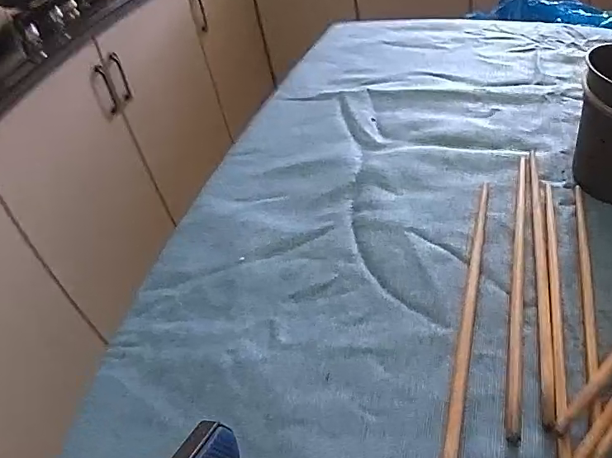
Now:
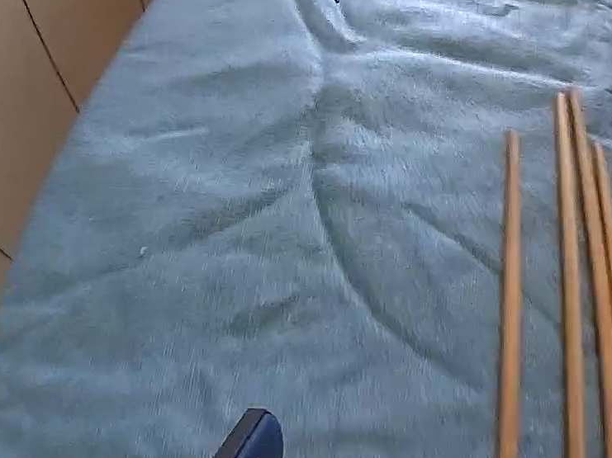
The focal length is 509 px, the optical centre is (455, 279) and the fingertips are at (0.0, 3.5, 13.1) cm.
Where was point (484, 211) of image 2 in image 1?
[461, 229]
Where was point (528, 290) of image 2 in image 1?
[488, 272]
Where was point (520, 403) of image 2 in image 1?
[473, 336]
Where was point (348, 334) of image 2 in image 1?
[365, 297]
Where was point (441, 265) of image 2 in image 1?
[429, 259]
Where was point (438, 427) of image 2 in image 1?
[417, 348]
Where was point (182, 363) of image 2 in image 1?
[259, 316]
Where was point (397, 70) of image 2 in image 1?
[411, 156]
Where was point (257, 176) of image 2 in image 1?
[317, 219]
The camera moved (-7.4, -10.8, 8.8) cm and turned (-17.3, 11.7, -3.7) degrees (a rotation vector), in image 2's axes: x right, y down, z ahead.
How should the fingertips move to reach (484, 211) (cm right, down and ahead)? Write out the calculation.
Match in image 1: (461, 229)
Lens distortion: small
Without the rotation = (461, 229) rotated by (17.3, -11.7, 3.7) degrees = (360, 58)
Parallax in y = 58 - 211 = -153 px
Pixels from centre = 58 - 279 = -221 px
Depth = (focal length * move down - pixels from centre * move ahead) / parallax = (509 * (-10.8) - (-221) * 8.8) / (-153) = (-5497.2 - (-1944.8)) / (-153) = -3552.4 / (-153) = 23.2 cm
Right of the camera = (x - centre x) * depth / focal length = (484 - 455) * 23.2 / 509 = 1.3 cm
Down from the camera = (y - centre y) * depth / focal length = (211 - 279) * 23.2 / 509 = -3.1 cm
Offset = (right, down, depth) - fingertips = (1.3, -3.1, 23.2) - (0.0, 3.5, 13.1) = (1.3, -6.6, 10.1) cm
Between the fingers? no
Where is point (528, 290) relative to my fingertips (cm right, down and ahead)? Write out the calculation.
Match in image 1: (488, 272)
Lens distortion: small
Without the rotation = (488, 272) rotated by (17.3, -11.7, 3.7) degrees = (387, 110)
Parallax in y = 110 - 290 = -180 px
Pixels from centre = 110 - 279 = -169 px
Depth = (focal length * move down - pixels from centre * move ahead) / parallax = (509 * (-10.8) - (-169) * 8.8) / (-180) = (-5497.2 - (-1487.2)) / (-180) = -4010 / (-180) = 22.3 cm
Right of the camera = (x - centre x) * depth / focal length = (528 - 455) * 22.3 / 509 = 3.2 cm
Down from the camera = (y - centre y) * depth / focal length = (290 - 279) * 22.3 / 509 = 0.5 cm
Offset = (right, down, depth) - fingertips = (3.2, 0.5, 22.3) - (0.0, 3.5, 13.1) = (3.2, -3.0, 9.2) cm
Between the fingers? no
